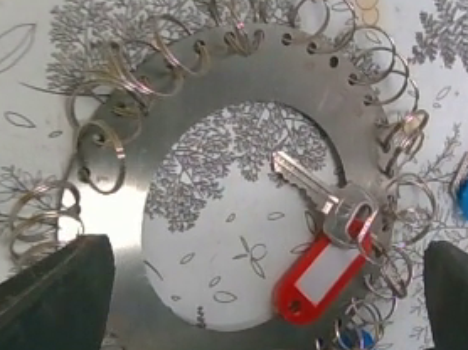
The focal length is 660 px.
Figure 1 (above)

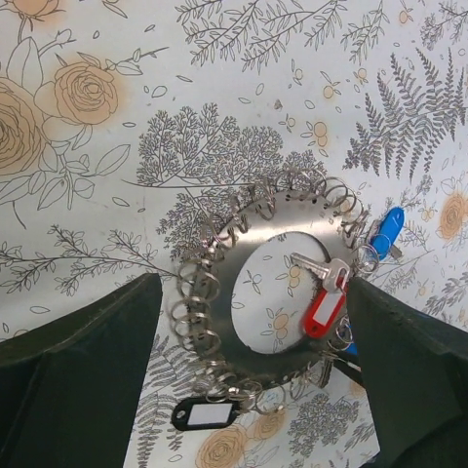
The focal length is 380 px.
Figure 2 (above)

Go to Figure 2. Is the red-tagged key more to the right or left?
right

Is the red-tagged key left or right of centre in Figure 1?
right

